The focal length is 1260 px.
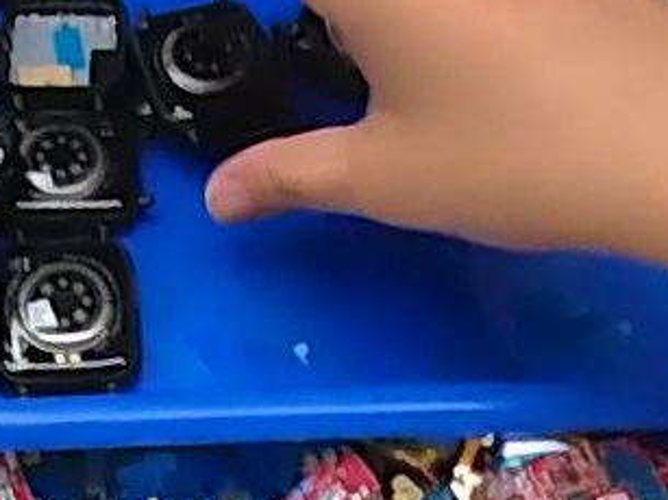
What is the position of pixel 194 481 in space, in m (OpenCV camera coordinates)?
(-0.034, 0.056, 0.309)

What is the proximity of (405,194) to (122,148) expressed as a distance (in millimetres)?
95

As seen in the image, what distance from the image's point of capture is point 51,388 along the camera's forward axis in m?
0.299

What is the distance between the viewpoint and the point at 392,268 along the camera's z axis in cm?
34.0

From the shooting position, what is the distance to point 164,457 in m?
0.309

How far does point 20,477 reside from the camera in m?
0.288

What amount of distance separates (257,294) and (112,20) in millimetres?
96

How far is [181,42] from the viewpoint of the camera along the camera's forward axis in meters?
0.343

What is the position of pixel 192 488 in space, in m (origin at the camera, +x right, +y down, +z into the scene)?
(-0.035, 0.058, 0.308)

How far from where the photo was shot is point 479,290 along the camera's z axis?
0.342 m

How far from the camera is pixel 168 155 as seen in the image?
345mm

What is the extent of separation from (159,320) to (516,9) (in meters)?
0.120

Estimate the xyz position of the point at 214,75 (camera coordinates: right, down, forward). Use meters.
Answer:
(-0.032, -0.047, 0.339)

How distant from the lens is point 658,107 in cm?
25.5

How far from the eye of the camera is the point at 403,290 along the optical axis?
13.30 inches
